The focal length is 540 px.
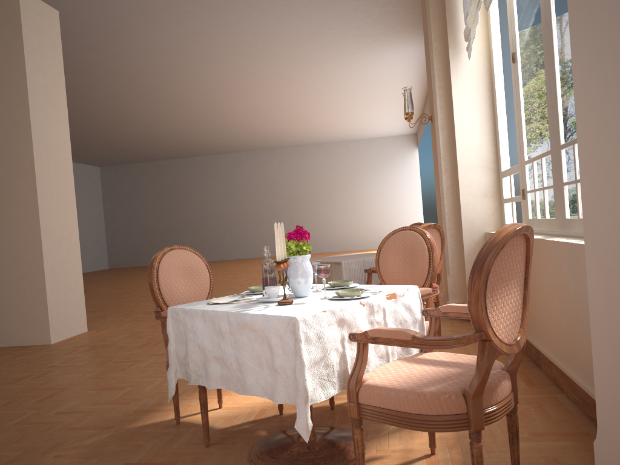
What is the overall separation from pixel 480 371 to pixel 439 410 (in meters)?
0.17

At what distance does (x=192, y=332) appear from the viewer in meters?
2.18

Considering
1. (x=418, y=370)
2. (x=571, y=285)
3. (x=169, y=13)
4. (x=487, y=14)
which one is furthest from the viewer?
(x=169, y=13)

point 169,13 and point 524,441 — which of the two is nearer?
point 524,441

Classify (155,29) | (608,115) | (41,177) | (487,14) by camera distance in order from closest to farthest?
(608,115) → (487,14) → (41,177) → (155,29)

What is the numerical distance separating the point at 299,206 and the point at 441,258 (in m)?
15.8

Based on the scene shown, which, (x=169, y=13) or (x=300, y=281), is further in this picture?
(x=169, y=13)

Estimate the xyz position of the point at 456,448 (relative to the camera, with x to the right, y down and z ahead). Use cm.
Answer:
(61, 87, 224)

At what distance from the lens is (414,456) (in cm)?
220

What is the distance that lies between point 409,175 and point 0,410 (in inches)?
674

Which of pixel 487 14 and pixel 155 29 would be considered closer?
pixel 487 14

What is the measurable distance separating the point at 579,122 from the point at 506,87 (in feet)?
10.7

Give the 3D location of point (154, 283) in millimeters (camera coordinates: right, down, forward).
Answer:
(-806, 228, 2776)

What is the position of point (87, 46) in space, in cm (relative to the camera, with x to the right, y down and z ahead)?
(-341, -294, 822)

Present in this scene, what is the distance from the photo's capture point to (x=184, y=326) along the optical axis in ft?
7.28

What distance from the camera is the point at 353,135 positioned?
18.4 meters

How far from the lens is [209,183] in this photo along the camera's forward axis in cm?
2037

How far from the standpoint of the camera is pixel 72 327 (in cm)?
582

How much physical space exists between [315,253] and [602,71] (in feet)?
60.3

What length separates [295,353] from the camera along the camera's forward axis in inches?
70.5

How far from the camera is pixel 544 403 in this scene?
2.67m

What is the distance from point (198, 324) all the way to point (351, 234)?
17.6m

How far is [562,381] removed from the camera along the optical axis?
9.21 feet
